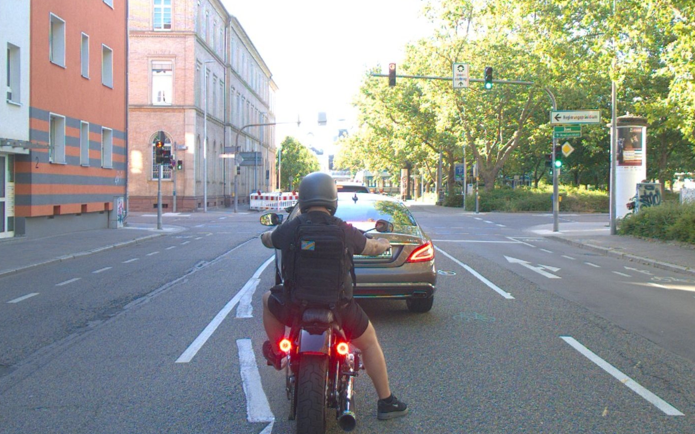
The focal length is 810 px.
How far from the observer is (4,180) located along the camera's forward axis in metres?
21.3

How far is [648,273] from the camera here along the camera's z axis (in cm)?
1563

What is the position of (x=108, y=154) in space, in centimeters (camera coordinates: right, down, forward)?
(-864, -216, 2953)

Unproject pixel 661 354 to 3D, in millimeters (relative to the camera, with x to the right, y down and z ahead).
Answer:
(3000, 1249, 7767)

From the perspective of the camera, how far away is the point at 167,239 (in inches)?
1004

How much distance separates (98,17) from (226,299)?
18.8 meters

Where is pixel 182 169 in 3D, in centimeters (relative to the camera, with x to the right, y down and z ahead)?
(-972, -270, 4806)

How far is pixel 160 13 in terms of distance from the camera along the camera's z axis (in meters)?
53.4

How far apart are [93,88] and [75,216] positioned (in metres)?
4.19

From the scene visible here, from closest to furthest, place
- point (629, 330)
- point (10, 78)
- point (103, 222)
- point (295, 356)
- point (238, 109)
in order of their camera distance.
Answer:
point (295, 356) → point (629, 330) → point (10, 78) → point (103, 222) → point (238, 109)

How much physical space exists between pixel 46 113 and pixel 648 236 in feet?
58.1

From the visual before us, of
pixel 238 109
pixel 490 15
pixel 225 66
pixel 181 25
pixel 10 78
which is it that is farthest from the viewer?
pixel 238 109

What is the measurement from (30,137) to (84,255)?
462 centimetres

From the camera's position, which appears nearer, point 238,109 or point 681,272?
point 681,272

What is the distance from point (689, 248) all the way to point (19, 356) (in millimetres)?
17065

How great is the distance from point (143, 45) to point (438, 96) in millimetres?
22410

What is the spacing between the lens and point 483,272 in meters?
15.0

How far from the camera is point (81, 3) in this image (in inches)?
1015

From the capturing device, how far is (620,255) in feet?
67.1

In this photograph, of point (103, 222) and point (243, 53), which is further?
point (243, 53)

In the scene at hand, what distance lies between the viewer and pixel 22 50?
69.9ft

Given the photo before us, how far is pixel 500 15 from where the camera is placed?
24023 millimetres

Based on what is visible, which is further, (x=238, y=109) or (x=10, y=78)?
(x=238, y=109)
